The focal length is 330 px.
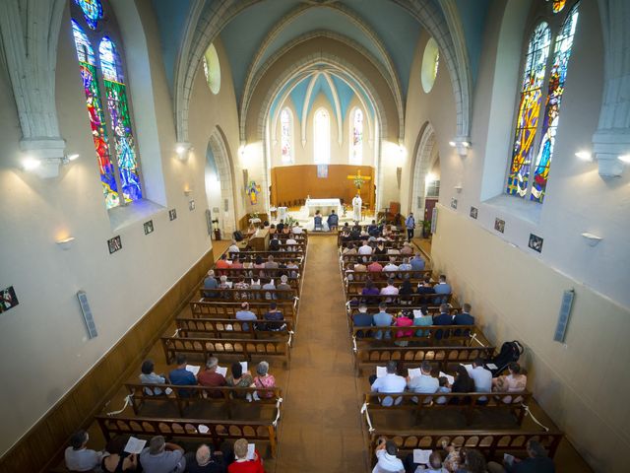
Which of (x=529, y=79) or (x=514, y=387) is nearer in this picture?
(x=514, y=387)

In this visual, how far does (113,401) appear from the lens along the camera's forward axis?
5.96 metres

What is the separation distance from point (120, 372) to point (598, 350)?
797 cm

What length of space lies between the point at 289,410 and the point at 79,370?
11.5 feet

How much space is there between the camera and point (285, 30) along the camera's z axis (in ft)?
49.5

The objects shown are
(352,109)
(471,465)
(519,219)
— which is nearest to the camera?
(471,465)

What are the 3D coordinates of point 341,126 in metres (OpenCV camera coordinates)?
(1.86, -7.84, 23.48)

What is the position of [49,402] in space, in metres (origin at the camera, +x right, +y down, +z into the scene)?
(-3.86, 2.41, 4.79)

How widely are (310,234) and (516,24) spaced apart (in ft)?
37.2

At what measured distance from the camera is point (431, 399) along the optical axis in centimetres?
503

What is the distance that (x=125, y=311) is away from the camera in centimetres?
672

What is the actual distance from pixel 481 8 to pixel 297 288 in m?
8.32

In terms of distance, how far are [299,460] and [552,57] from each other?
27.3ft

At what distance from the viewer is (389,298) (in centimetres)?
796

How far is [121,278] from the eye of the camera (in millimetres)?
6648

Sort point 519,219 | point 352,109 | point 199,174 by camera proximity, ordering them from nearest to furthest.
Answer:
point 519,219 → point 199,174 → point 352,109

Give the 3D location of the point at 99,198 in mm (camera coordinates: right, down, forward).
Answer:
(-4012, -707, 6137)

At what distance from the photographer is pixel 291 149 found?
78.5ft

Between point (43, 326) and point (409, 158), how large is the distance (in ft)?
47.2

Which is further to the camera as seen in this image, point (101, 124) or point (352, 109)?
point (352, 109)

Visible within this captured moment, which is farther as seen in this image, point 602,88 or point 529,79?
point 529,79

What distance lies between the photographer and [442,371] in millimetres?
6258

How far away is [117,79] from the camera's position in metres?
7.48
